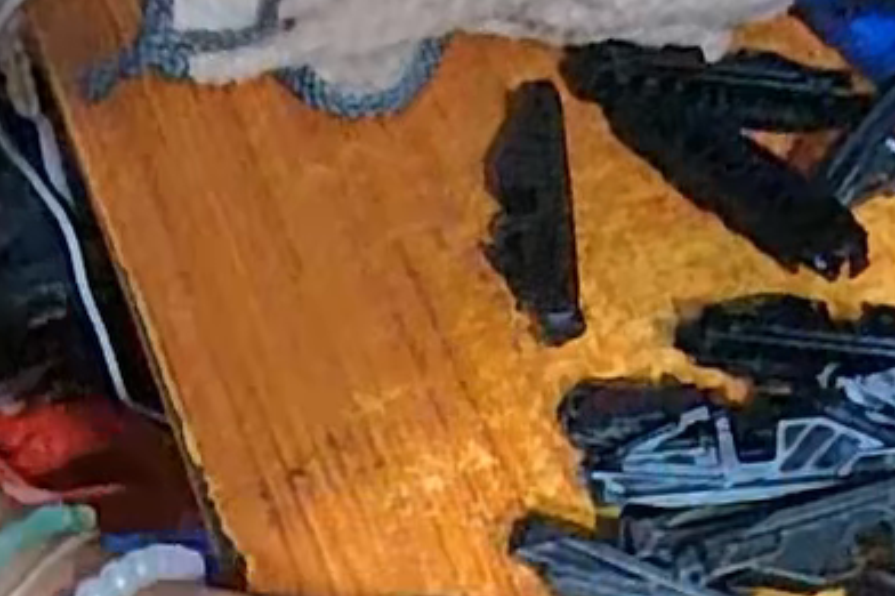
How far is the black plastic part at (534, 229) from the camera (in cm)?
37.4
